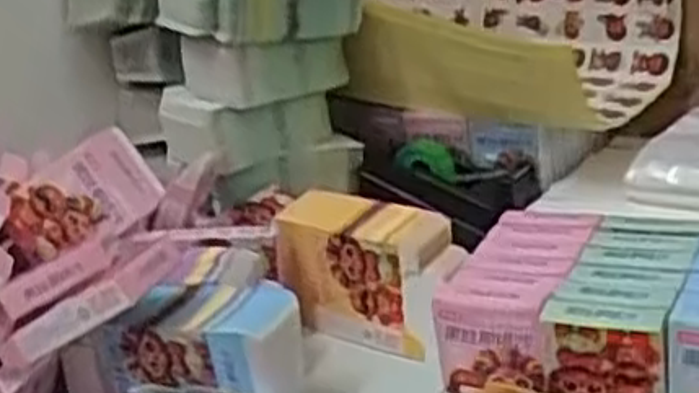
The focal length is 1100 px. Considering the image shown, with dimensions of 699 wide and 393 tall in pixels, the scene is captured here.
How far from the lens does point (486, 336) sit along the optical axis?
2.050 feet

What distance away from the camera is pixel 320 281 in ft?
2.638

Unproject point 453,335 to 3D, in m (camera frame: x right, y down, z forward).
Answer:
(0.061, 0.081, 0.640)

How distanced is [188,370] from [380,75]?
0.419m

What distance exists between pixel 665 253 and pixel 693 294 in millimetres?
58

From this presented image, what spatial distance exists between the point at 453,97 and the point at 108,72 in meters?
0.304

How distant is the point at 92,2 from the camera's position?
3.004 feet

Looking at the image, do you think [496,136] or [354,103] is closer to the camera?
[496,136]

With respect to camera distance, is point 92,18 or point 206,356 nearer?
point 206,356

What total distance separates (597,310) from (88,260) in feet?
0.980

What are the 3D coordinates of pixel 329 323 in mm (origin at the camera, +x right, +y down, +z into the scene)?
(-15, 95, 818)

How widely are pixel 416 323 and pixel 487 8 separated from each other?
470 millimetres

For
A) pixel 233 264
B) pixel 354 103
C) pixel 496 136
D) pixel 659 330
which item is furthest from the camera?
pixel 354 103

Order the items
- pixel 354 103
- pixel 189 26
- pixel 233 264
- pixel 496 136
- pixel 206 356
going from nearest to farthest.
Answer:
pixel 206 356 < pixel 233 264 < pixel 189 26 < pixel 496 136 < pixel 354 103

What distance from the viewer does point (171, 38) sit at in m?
0.883

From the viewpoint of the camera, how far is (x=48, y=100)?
103.2 cm

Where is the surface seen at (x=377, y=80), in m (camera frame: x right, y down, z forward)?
(0.026, -0.107, 1.017)

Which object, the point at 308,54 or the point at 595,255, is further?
the point at 308,54

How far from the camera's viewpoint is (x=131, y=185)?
802 mm

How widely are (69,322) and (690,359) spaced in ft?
1.141

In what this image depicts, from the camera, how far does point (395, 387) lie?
77.6cm

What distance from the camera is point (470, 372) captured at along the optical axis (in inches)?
25.20

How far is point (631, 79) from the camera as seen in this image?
40.55 inches
